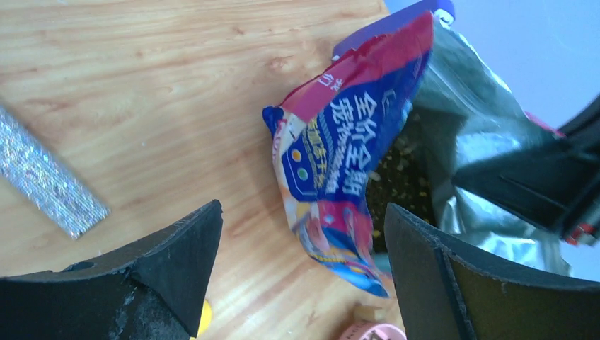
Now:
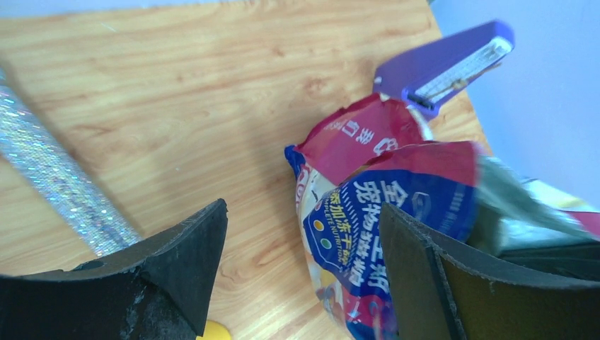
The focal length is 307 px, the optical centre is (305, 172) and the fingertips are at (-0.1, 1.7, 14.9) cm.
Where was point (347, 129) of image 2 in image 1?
[322, 80]
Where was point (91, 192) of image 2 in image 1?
[52, 168]
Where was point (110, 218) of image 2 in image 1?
[75, 194]
